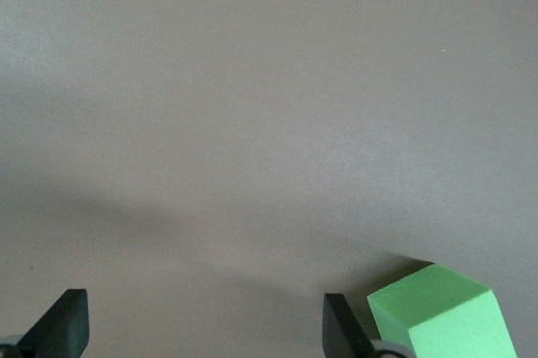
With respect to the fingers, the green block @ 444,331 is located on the right.
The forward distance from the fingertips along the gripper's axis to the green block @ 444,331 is 2.9 inches.
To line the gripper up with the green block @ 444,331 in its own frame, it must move 1.9 inches down.
